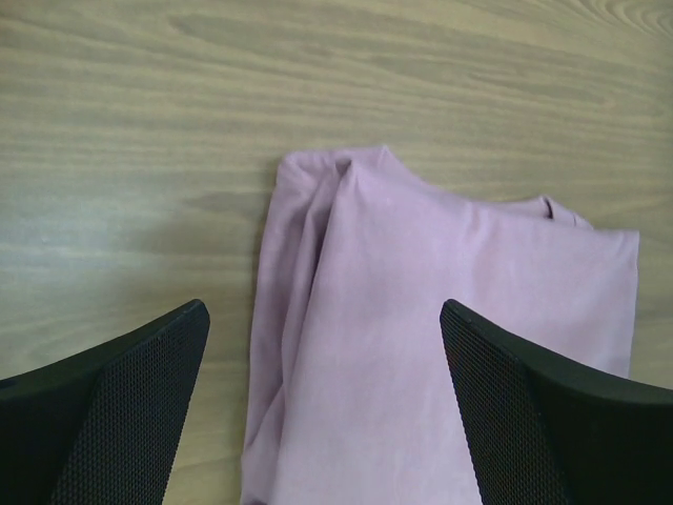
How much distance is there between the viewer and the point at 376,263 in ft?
0.756

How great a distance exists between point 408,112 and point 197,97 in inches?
5.01

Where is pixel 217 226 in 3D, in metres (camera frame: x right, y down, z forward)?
(-0.066, -0.017, 0.222)

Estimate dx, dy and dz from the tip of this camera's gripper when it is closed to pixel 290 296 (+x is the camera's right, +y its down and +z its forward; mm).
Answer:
(-21, 3, 81)

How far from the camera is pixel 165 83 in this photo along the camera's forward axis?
21.1 centimetres

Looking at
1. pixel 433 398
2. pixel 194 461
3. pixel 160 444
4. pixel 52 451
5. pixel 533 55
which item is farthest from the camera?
pixel 533 55

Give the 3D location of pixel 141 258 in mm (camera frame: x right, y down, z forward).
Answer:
(-101, 0, 210)

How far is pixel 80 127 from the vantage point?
199 mm

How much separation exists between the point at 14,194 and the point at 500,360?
0.218 m

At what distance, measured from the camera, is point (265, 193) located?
0.757 feet

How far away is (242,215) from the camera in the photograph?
227mm

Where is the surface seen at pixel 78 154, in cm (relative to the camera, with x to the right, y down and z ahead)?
(-12.7, -5.0, 19.9)

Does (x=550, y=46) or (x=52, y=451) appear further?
(x=550, y=46)

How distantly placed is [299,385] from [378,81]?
185 millimetres

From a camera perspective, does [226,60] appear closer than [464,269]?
Yes

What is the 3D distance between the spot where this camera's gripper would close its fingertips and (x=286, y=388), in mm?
91

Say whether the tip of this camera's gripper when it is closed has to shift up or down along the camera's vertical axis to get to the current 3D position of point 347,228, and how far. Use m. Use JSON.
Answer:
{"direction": "up", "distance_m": 0.034}

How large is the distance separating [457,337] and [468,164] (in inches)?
7.07

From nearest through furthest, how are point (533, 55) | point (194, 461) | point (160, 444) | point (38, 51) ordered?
point (160, 444), point (38, 51), point (194, 461), point (533, 55)

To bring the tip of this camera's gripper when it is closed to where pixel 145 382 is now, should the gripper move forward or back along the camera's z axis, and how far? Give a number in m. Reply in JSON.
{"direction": "back", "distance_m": 0.047}

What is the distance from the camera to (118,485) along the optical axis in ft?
0.296

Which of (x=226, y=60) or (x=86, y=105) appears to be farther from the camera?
(x=226, y=60)

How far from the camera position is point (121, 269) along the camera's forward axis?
0.207 meters

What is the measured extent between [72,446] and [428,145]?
24.4 centimetres

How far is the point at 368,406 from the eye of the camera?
231mm

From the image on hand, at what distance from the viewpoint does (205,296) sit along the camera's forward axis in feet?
0.725

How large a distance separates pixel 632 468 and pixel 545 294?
0.252 m
